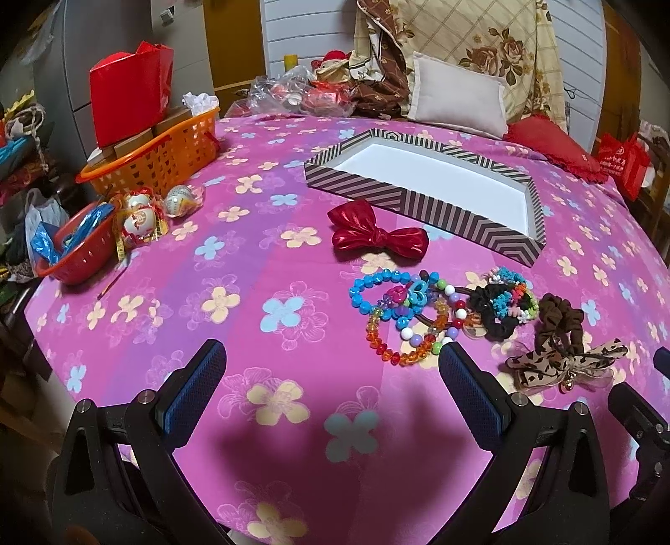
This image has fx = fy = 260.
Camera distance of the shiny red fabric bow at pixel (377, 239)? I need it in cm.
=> about 24.8 cm
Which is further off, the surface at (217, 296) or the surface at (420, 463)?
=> the surface at (217, 296)
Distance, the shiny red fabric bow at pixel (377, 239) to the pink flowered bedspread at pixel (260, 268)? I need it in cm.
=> about 12.0 cm
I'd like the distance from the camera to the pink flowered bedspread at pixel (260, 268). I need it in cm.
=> about 25.4 cm
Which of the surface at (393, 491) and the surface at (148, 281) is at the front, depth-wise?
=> the surface at (393, 491)
